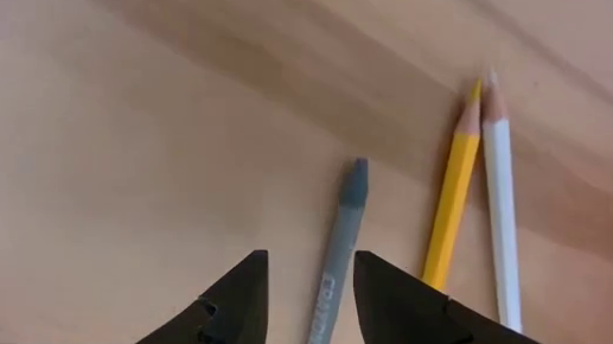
- In this photo, which way must the yellow pencil @ (465, 144) travel vertically to reach the grey crayon @ (351, 201): up or down?
- down
- Going by the image alone, is the yellow pencil @ (465, 144) on the right or the left of the grey crayon @ (351, 201)?
- right
- Determine whether the gripper fingers lie to the left or right of the whitish pencil @ (497, 144) in image coordinates.
- left
- If the robot picked up the grey crayon @ (351, 201) and carried it over to the whitish pencil @ (497, 144), would it move up or down in the image?
- up
